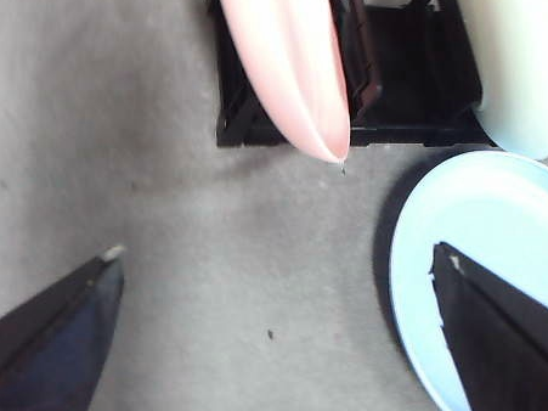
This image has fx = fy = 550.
If I wanted my jaws lined up with the black rack seen at (408, 62), how far would I slide sideways? Answer: For the black rack seen at (408, 62): 0.101 m to the right.
Say whether the arm needs to shift left or right to align with the blue plate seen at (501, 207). Answer: right
How far to go forward till I'm level with the black rack seen at (408, 62)? Answer: 0.320 m or so.
